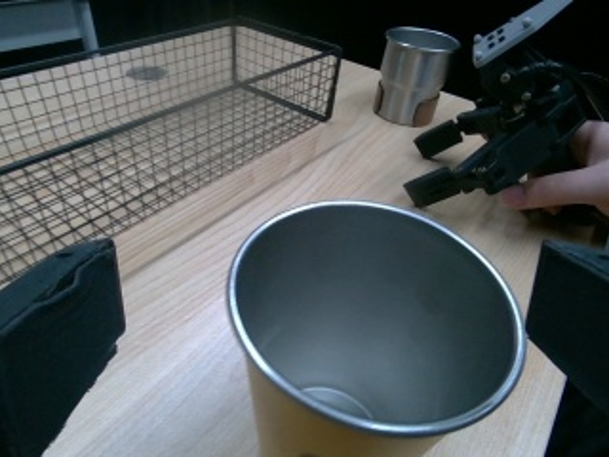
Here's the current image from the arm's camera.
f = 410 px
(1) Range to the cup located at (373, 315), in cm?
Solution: Estimated at 18.1 cm.
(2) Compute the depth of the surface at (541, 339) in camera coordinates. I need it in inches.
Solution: 3.5 in or so.
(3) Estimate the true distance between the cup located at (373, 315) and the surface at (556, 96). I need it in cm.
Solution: The distance is about 22.5 cm.
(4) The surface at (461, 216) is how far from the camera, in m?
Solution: I'd say 0.349 m.
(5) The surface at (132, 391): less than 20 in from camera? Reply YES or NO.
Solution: YES
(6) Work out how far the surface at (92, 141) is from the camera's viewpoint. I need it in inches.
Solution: Close to 9.0 in.
